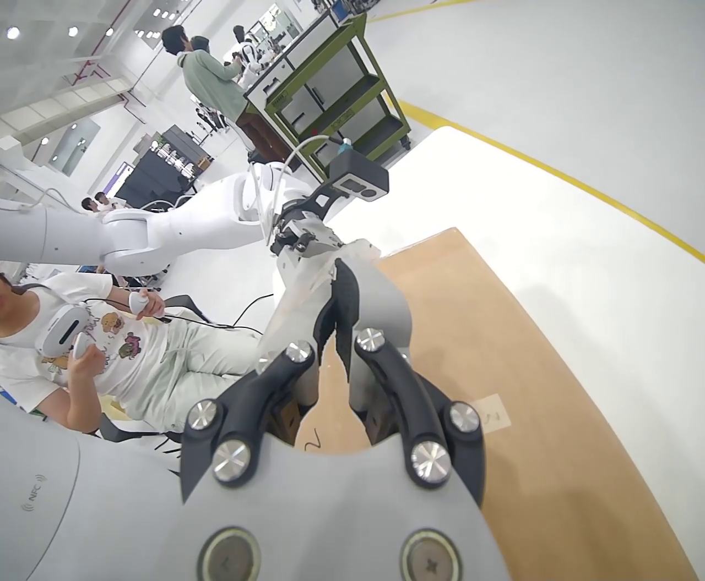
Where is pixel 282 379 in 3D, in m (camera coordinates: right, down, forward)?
(-0.018, 0.029, 0.075)

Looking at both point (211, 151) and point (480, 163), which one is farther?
point (211, 151)

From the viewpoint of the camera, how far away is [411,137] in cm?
182.0

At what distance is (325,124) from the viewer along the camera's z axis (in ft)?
5.354

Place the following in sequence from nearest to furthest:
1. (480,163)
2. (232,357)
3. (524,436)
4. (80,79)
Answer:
(524,436), (480,163), (232,357), (80,79)

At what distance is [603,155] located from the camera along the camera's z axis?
3.072ft

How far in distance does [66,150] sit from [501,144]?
694.6 centimetres

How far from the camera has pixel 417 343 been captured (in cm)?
20.7

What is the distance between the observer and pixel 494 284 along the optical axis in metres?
0.195

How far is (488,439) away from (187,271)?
11.717ft

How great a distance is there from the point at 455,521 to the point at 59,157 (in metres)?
7.277

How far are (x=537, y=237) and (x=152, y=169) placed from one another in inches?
197.99

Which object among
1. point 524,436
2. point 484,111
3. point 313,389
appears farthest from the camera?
point 484,111

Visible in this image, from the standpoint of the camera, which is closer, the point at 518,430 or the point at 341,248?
the point at 518,430

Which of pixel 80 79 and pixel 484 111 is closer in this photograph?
pixel 484 111

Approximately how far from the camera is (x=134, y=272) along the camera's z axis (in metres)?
0.476

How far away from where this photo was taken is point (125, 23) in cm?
423.0

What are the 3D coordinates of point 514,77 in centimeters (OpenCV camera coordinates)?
(104.4, -123.3, 148.7)

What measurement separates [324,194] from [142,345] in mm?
877

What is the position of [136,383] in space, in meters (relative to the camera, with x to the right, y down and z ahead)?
(-0.663, 0.335, 0.807)

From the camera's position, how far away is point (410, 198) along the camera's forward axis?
0.553 meters

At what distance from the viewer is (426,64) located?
91.62 inches

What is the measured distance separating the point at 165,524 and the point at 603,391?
59.0 centimetres
